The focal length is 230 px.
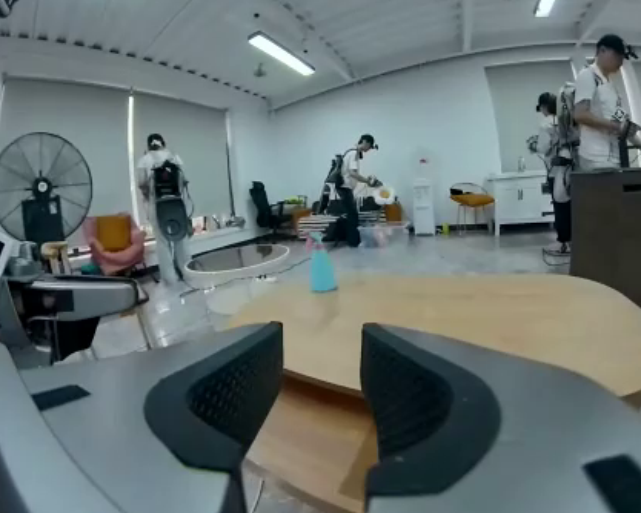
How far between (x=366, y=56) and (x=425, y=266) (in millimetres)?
3140

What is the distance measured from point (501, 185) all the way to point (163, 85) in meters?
4.721

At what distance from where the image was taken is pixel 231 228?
362.4 centimetres

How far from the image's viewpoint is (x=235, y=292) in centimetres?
110.0

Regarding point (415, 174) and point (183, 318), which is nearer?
point (183, 318)

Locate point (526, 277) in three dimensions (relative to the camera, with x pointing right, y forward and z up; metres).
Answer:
(0.587, 0.545, -0.083)

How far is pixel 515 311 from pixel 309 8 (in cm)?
301.5

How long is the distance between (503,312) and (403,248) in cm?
235.0

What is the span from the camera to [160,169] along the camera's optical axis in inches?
74.22

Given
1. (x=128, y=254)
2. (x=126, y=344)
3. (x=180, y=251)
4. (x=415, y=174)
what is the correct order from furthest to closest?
(x=415, y=174), (x=180, y=251), (x=128, y=254), (x=126, y=344)

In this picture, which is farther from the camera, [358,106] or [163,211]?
[358,106]

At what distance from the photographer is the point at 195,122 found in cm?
301.0

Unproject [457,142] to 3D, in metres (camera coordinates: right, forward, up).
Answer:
(2.000, 2.785, 1.588)

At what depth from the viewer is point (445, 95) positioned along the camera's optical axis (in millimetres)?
2645

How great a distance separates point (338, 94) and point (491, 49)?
257.9 centimetres

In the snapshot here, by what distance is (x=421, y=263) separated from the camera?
207.7 centimetres

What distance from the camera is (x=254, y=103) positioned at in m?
3.676

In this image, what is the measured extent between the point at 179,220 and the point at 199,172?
1.509 meters

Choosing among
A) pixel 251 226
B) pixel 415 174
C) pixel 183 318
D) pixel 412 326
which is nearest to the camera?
pixel 412 326

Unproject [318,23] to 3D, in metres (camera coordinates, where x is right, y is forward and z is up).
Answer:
(-0.026, 1.879, 2.675)

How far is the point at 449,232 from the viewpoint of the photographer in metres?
3.060

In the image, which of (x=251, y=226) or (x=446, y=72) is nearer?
(x=446, y=72)

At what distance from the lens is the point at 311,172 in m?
4.050
